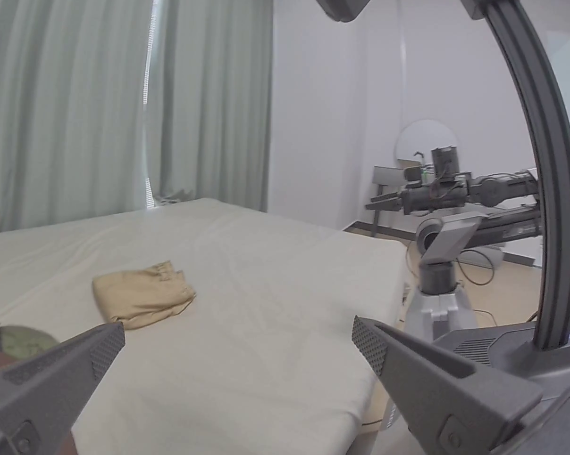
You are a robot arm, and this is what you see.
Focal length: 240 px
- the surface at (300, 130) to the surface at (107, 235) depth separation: 1.4 m
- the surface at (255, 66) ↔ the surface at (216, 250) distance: 1.9 m
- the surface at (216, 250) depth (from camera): 1.0 m
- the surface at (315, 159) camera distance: 2.3 m
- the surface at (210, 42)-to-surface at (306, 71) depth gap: 0.6 m
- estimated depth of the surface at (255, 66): 2.0 m
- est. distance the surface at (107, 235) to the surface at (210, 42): 1.6 m
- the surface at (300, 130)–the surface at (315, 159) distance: 0.3 m
